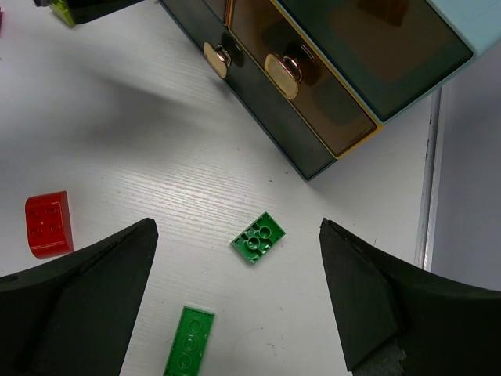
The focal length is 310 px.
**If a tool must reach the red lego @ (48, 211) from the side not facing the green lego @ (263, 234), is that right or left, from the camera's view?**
left

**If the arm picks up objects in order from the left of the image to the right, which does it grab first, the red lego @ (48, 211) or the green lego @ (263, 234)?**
the red lego

